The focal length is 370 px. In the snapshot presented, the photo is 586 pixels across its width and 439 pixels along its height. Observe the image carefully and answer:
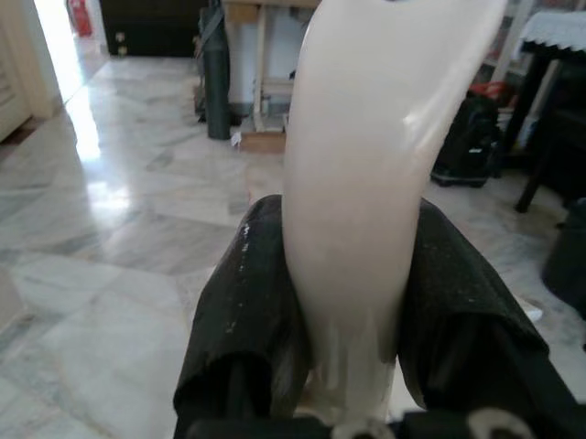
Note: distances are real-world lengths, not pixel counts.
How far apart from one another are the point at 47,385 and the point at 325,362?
3.250 ft

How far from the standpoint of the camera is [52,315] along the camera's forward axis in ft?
3.14

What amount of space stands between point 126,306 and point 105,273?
162 mm

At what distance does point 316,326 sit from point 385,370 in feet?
0.07

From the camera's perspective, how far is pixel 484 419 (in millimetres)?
73

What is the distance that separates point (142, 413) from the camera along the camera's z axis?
789 mm

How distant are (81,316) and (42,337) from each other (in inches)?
3.50

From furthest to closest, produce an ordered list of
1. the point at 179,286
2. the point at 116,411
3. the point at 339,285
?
the point at 179,286, the point at 116,411, the point at 339,285

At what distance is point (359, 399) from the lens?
7.5 cm

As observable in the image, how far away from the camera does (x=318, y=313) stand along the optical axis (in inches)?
2.54

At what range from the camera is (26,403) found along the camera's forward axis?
0.79 meters

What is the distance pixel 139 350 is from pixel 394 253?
38.33 inches

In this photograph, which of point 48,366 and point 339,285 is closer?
point 339,285

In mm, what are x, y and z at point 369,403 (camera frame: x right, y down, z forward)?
(15, 39, 76)

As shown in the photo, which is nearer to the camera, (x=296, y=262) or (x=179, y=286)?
(x=296, y=262)

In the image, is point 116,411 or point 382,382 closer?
point 382,382

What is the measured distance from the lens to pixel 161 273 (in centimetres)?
111.4

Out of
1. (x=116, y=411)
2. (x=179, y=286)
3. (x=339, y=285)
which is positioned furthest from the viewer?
(x=179, y=286)

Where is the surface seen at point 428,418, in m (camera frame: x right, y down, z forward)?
(0.025, 0.038, 0.069)

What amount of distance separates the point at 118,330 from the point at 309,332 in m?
1.01

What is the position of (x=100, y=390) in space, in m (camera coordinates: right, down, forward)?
(-0.427, 0.386, 0.818)

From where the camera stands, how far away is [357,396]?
74mm

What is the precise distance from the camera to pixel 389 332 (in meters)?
0.07
